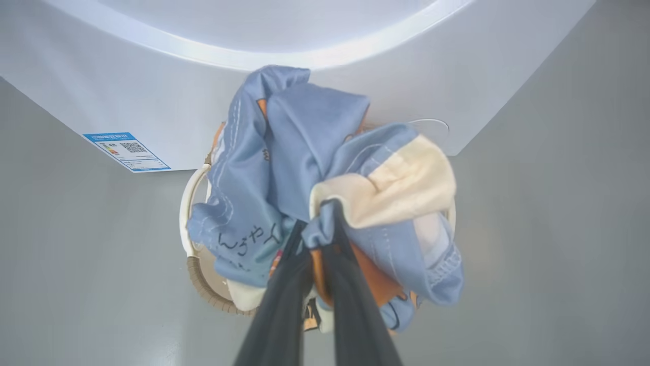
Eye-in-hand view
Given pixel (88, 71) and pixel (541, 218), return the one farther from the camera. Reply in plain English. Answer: Of pixel (88, 71) and pixel (541, 218), the more distant from the viewpoint is pixel (541, 218).
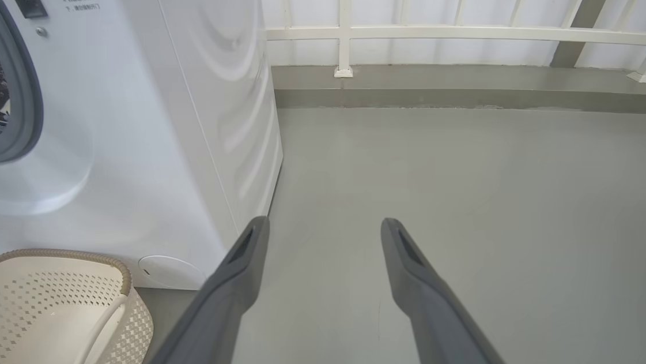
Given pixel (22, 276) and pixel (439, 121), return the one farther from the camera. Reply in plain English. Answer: Of pixel (22, 276) and pixel (439, 121), the more distant from the viewpoint is pixel (439, 121).
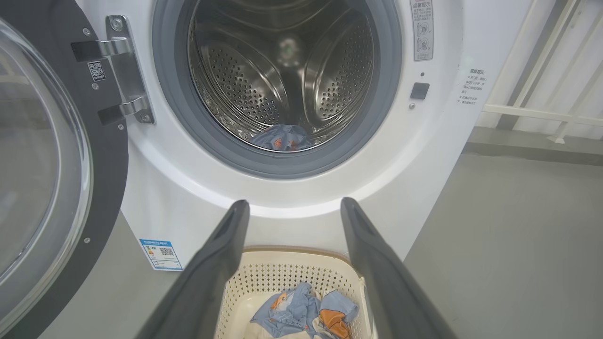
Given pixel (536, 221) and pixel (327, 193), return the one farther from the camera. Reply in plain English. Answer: Of pixel (536, 221) and pixel (327, 193), the more distant from the viewpoint is pixel (536, 221).
